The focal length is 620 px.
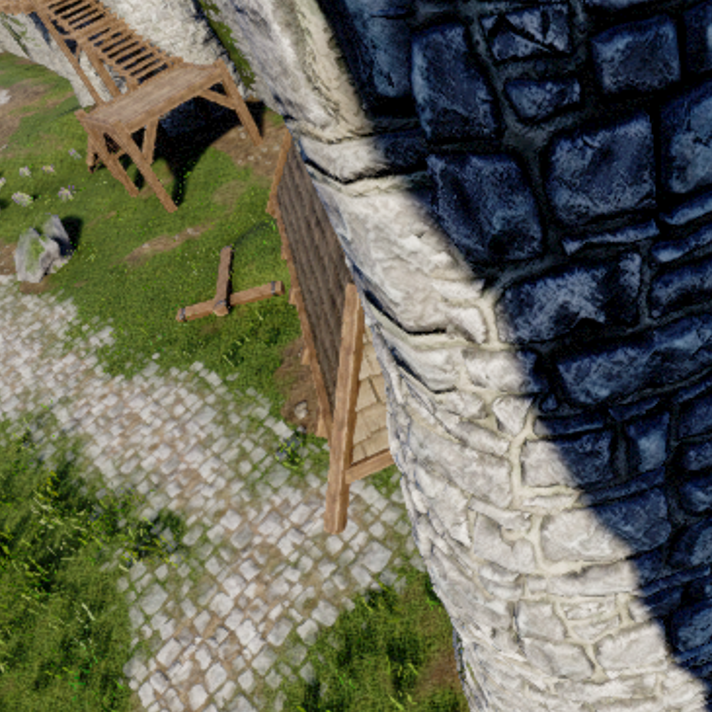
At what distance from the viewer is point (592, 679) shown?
432 cm

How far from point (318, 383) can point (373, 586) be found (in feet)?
15.3

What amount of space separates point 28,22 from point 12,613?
42169mm

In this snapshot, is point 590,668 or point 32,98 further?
point 32,98

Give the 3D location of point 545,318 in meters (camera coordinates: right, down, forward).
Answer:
(0.77, -0.15, 2.45)

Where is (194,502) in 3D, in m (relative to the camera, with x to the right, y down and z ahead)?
(-2.95, 2.70, 12.46)

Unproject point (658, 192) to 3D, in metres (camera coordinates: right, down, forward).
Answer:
(1.13, -0.61, 2.16)

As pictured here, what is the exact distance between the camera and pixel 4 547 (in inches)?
519

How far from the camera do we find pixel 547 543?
3419 millimetres

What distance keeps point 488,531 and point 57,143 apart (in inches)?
1220

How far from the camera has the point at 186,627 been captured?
10.7m

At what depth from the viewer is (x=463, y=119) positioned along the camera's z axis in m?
1.96

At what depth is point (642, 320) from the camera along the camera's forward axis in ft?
8.17

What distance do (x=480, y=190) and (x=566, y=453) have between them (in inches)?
58.5

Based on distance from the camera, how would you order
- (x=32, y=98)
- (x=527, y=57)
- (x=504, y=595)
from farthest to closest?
(x=32, y=98)
(x=504, y=595)
(x=527, y=57)

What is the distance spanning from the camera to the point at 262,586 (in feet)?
35.0

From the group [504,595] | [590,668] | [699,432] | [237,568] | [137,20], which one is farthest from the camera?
[137,20]

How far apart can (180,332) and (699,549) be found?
14.7 meters

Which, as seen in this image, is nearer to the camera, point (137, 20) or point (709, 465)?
point (709, 465)

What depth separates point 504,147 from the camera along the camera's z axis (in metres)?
2.04

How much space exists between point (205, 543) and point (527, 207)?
10.8m

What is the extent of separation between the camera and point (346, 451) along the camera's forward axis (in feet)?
18.4

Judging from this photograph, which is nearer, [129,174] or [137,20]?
[137,20]
